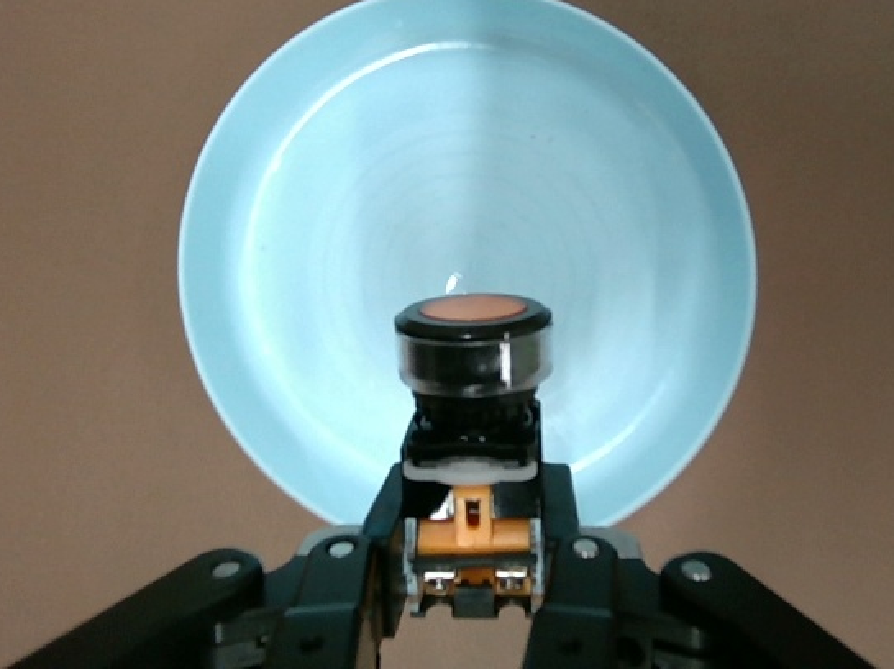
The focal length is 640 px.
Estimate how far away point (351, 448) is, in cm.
22.2
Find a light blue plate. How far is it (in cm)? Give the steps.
Pixel: (450, 136)
Edge pixels: (179, 252), (753, 256)
Size in pixels = √((753 - 179)² + (256 - 252)²) = 574 px
Real size ≈ 18.3 cm
Distance from the camera = focal length · real size / size in pixels = 640 · 18.3 / 574 = 20.4 cm
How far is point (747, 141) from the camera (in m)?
0.21
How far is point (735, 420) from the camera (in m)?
0.22
